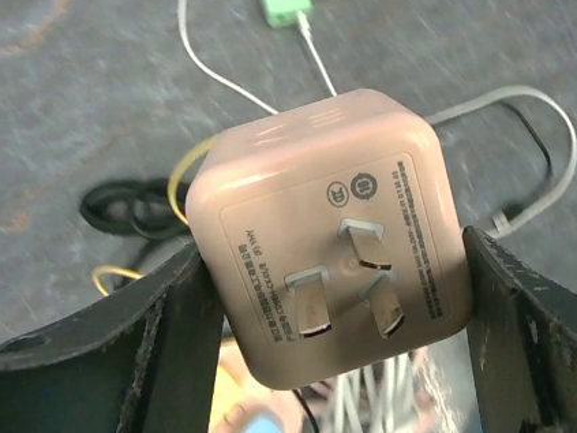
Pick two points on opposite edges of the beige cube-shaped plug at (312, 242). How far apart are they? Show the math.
Real size ≈ 5.4 cm
Endpoints: (212, 276), (450, 196)
Size in the image = √((450 - 212)² + (276 - 196)²) = 251 px
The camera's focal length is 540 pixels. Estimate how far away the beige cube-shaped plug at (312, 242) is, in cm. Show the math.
Distance from the camera = focal length · real size / size in the image = 540 · 5.4 / 251 = 11.6 cm
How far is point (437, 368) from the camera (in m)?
0.446
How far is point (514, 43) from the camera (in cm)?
53.3
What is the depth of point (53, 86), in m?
0.457
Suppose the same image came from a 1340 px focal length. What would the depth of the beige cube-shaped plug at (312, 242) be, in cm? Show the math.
Distance from the camera = focal length · real size / size in the image = 1340 · 5.4 / 251 = 28.8 cm
